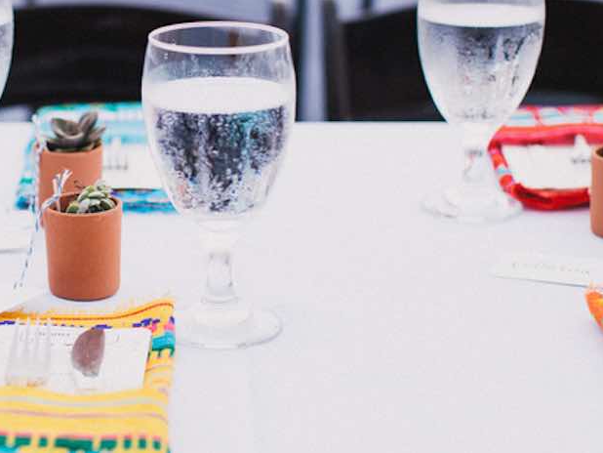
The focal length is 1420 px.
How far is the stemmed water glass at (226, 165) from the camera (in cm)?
76.4
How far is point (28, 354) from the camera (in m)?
0.727
